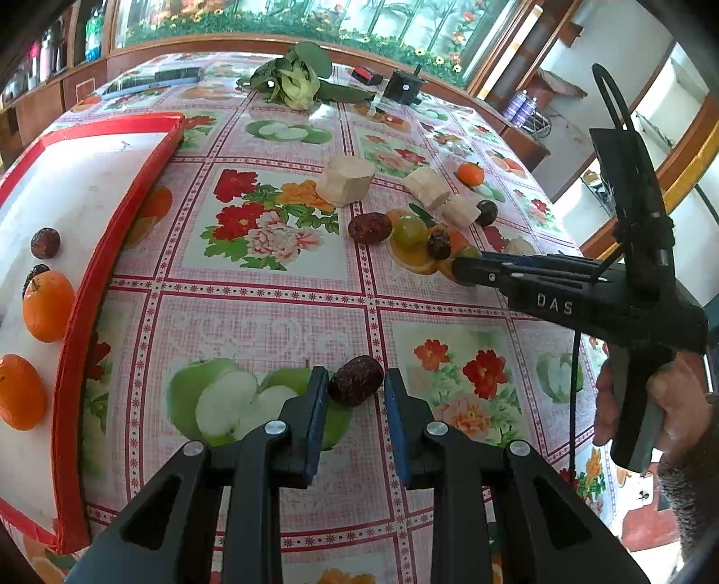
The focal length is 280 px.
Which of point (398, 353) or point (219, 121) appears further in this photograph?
point (219, 121)

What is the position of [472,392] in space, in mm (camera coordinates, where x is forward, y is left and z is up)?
(153, -71, -54)

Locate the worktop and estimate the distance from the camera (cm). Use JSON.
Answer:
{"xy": [270, 315], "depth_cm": 13.6}

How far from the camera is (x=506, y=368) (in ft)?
0.564

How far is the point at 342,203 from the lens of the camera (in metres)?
0.189

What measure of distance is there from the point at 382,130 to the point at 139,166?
0.273m

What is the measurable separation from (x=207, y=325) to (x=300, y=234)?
0.266 ft

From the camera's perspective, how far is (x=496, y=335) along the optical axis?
0.184 metres

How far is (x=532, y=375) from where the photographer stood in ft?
0.582

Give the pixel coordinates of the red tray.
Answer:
[90, 288]

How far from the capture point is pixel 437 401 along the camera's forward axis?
0.467 feet

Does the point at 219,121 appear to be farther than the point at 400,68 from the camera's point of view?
No

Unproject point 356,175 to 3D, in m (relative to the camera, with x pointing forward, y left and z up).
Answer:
(0.173, 0.000, 0.087)

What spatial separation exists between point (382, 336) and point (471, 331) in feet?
0.224

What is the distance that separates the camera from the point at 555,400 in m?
0.173

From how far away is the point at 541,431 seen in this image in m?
0.153

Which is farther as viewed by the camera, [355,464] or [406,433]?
[355,464]

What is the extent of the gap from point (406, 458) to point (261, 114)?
1.050 feet

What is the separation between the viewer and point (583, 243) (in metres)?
0.964

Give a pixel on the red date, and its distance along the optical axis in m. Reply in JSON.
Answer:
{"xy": [356, 380], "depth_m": 0.116}
